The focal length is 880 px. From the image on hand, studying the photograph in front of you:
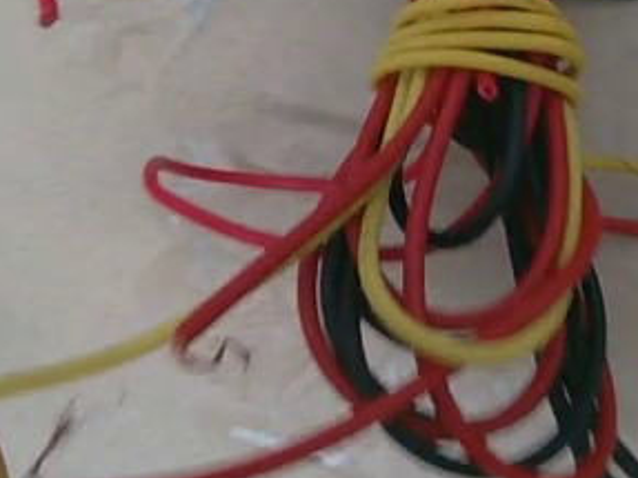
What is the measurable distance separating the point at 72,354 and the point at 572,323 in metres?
0.118

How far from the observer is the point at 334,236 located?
0.437 feet

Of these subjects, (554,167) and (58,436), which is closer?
(554,167)

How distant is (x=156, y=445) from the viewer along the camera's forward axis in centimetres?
19.8

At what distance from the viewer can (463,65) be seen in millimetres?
134

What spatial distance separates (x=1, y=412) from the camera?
210 mm

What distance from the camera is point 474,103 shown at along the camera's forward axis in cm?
14.0

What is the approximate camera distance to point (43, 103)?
8.34 inches

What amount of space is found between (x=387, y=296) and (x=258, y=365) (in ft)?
0.246

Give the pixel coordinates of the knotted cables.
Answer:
[479, 52]

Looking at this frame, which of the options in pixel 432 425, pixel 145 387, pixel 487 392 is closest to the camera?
pixel 432 425

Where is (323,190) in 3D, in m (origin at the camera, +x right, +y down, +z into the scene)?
(0.001, -0.011, 0.188)

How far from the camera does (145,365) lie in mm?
200

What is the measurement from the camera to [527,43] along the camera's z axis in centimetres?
13.2

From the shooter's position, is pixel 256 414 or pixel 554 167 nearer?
pixel 554 167

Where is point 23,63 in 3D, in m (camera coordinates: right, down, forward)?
(-0.071, -0.043, 0.214)

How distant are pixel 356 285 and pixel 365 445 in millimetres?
63

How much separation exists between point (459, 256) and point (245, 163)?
0.170 ft
